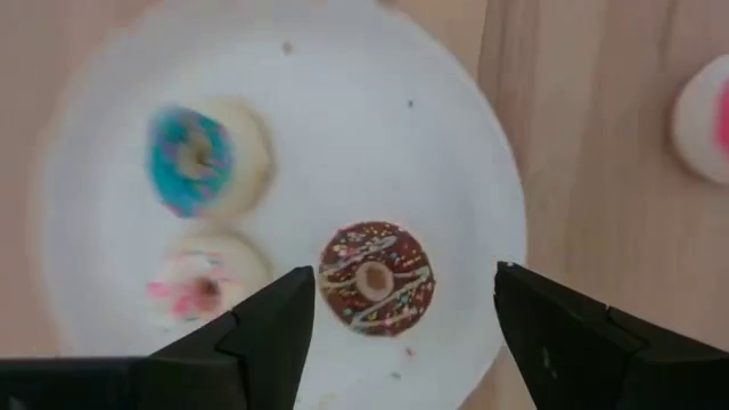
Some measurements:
Give the depth of the spot at pixel [481, 37] relative to the camera. Report lengths in centimetres. A rough figure will do. Spell it out. fifteen centimetres
Camera-to-spot at pixel [101, 191] range in centimetres? A rough figure will do. Spell it out. fifteen centimetres
What is the true 3D distance from the spot at pixel [63, 72] to the spot at pixel [85, 254] in centimetres? A rough figure will do. Spell it out. nine centimetres
What's the distance from my viewpoint to the spot at pixel [671, 111] in centimetres? A rough figure will do. Spell it out. fifteen centimetres
i need the depth for the spot at pixel [582, 344]
Report lengths in centimetres. A rough figure will do. Spell it out. seven centimetres
Range to the spot at pixel [63, 72] in centimetres? A rough figure will do. Spell it out. sixteen centimetres
